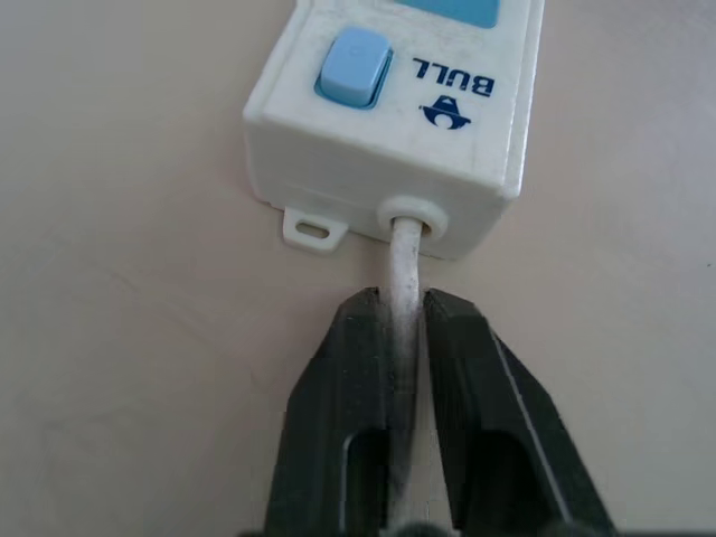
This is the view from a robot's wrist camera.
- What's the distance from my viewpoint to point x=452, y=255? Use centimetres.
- 11.3 centimetres
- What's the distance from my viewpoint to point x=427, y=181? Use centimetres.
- 9.3 centimetres
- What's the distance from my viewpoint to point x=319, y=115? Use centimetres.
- 9.4 centimetres
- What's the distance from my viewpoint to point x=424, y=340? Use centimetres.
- 10.2 centimetres
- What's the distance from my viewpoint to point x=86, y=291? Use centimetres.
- 10.3 centimetres
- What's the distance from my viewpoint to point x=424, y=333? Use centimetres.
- 10.2 centimetres
